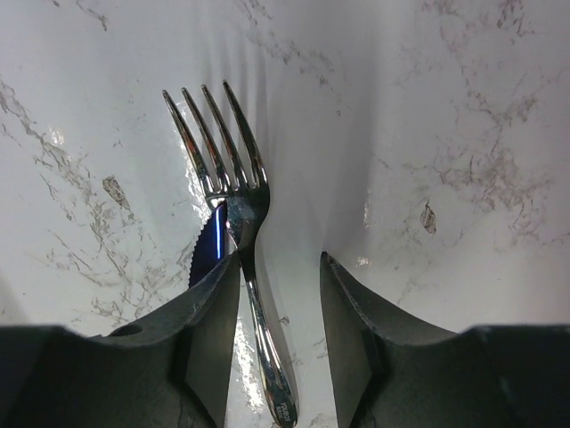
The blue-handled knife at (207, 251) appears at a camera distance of 15 centimeters.
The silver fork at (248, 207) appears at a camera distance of 14 centimeters.
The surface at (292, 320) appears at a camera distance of 17 centimeters.
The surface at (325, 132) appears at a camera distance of 13 centimeters.
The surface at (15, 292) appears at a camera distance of 17 centimeters.
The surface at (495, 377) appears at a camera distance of 3 centimeters.
